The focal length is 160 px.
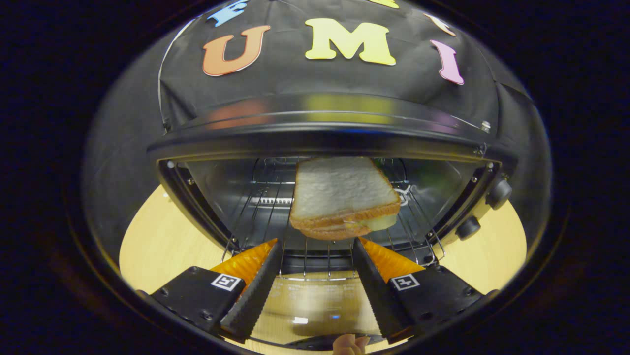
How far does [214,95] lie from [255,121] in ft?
2.206

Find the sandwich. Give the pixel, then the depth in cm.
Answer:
(342,197), 14.9 cm

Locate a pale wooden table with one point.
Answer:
(157, 241)

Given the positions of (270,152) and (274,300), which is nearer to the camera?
(270,152)

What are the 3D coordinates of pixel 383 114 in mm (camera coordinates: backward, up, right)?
(-78, 45, 37)

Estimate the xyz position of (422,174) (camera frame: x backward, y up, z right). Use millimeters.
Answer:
(-186, 15, 141)

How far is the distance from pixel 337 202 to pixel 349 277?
0.417ft

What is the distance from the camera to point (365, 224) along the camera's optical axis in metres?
0.136

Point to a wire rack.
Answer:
(275, 217)

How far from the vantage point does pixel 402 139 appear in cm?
6.3

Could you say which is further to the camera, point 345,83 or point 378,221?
point 345,83

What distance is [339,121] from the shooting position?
0.062 metres

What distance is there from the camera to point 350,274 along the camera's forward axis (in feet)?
0.584

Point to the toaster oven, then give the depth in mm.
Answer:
[325, 133], 61 mm

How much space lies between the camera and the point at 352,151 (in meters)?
0.067

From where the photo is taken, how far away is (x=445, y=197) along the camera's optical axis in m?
0.135

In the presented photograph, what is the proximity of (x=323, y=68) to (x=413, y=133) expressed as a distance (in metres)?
0.591

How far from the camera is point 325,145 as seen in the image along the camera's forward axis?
0.065 m

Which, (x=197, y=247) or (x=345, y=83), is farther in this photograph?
(x=345, y=83)

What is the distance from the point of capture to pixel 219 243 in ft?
0.464

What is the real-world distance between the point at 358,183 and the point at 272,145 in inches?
4.61
